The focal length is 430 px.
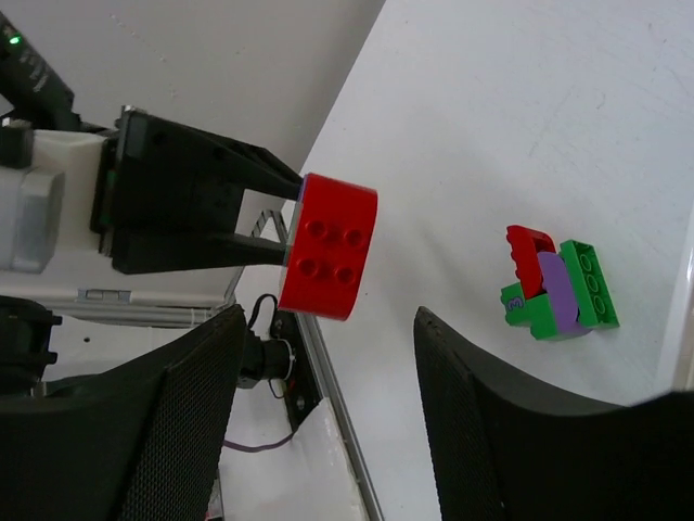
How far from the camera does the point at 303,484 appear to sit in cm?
62.5

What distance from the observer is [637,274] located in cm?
29.3

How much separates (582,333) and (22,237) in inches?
13.49

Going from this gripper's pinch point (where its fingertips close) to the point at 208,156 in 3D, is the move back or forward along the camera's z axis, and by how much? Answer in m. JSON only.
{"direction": "forward", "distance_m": 0.078}

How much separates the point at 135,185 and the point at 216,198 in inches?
2.40

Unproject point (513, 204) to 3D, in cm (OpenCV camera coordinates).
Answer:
(15.1, -5.7, 38.5)

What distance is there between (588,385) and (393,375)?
225 mm

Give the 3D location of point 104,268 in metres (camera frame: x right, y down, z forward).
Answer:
(-0.490, 0.004, 0.852)

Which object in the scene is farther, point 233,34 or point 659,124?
point 233,34

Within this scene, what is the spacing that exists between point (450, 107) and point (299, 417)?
483mm

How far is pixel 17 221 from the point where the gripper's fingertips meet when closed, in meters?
0.132

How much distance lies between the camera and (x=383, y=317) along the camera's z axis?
0.523 m

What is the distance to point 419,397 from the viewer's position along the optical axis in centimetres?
45.5

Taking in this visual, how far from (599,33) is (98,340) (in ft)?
1.944

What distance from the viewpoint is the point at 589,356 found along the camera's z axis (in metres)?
0.313

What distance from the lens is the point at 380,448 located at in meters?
0.498

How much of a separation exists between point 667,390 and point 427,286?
28.0 centimetres

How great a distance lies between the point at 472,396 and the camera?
0.080 m

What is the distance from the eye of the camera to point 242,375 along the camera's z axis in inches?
24.01

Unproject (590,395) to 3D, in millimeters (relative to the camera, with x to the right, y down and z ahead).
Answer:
(179, 95, 310)

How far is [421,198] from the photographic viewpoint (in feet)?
1.610

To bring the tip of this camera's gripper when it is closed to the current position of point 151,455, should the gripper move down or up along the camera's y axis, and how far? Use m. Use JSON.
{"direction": "down", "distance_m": 0.018}

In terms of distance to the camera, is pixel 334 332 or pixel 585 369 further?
pixel 334 332

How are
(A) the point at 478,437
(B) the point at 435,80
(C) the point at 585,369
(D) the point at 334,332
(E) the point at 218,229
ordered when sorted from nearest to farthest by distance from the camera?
1. (A) the point at 478,437
2. (E) the point at 218,229
3. (C) the point at 585,369
4. (B) the point at 435,80
5. (D) the point at 334,332

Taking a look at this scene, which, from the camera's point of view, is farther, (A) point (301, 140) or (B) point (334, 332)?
(A) point (301, 140)

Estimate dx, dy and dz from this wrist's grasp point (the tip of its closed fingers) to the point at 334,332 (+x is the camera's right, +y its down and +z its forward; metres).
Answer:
(-0.012, 0.078, 0.464)

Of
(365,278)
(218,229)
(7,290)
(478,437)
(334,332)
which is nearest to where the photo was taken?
(478,437)
